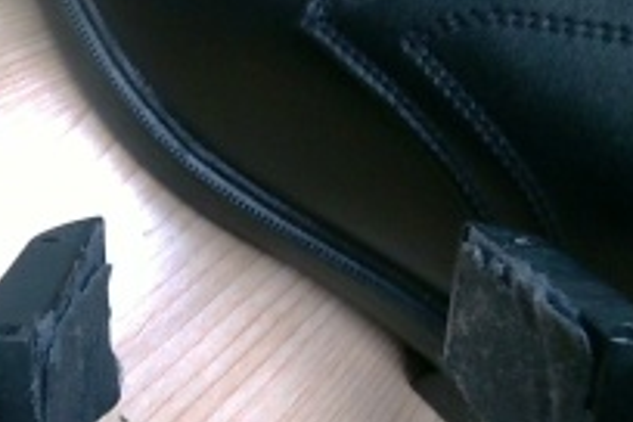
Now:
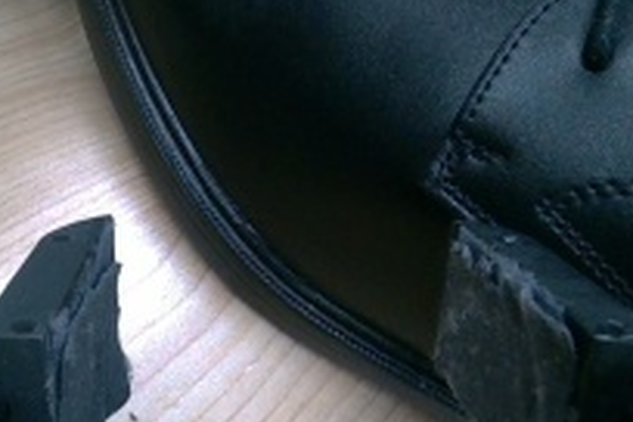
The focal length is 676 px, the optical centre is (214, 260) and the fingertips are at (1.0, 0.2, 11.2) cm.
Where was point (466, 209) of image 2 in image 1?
[339, 47]
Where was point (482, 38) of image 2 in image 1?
out of view
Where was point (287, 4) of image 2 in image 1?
out of view
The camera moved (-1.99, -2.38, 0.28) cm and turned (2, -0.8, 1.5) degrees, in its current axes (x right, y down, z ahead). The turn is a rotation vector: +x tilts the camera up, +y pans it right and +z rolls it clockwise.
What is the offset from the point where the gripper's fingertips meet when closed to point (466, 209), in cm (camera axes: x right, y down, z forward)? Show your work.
Match in image 1: (339, 47)
Lens distortion: small
Corrected for the turn = (339, 47) rotated by (-2, 0.8, -1.5) degrees = (342, 69)
Parallax in y = 69 - 209 = -140 px
Pixels from centre = 69 - 260 = -191 px
Depth = (focal length × move down - pixels from centre × move ahead) / parallax = (676 × (-2.38) - (-191) × 0.28) / (-140) = (-1608.88 - (-53.48)) / (-140) = -1555.4 / (-140) = 11.1 cm
Right of the camera = (x - centre x) × depth / focal length = (466 - 214) × 11.1 / 676 = 4.1 cm
Down from the camera = (y - centre y) × depth / focal length = (209 - 260) × 11.1 / 676 = -0.8 cm
Offset = (right, down, depth) - fingertips = (4.1, -0.8, 11.1) - (1.0, 0.2, 11.2) = (3.1, -1.0, -0.1) cm
Between the fingers? maybe
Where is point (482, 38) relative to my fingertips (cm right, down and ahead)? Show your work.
Match in image 1: out of view, so can't triangulate
Depth by eye ≈ 10.7 cm
Right of the camera = (x - centre x) × depth / focal length = (482 - 214) × 10.7 / 676 = 4.2 cm
Down from the camera = (y - centre y) × depth / focal length = (38 - 260) × 10.7 / 676 = -3.5 cm
Offset = (right, down, depth) - fingertips = (4.2, -3.5, 10.7) - (1.0, 0.2, 11.2) = (3.2, -3.7, -0.5) cm
Between the fingers? no
